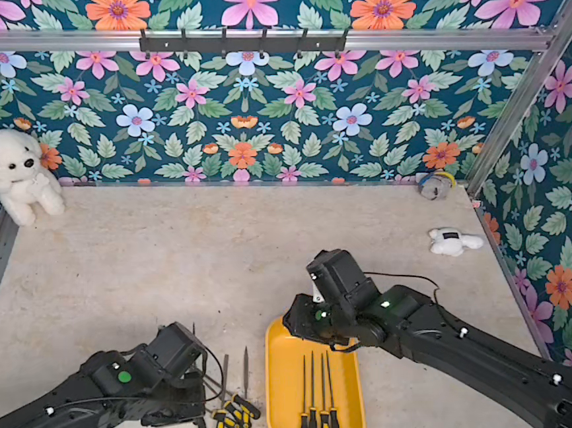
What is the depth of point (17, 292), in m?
1.036
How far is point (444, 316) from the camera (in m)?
0.569
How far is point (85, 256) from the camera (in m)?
1.101
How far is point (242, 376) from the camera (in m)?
0.913
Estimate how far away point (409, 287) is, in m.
0.622
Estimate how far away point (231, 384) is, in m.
0.906
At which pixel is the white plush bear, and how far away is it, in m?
(23, 186), 1.088 m
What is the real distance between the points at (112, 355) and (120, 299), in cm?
43.9
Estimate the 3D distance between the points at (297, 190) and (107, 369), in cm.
78.0
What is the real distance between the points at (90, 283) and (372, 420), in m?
0.625
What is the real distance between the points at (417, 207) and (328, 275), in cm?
63.8
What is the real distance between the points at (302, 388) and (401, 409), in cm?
18.0
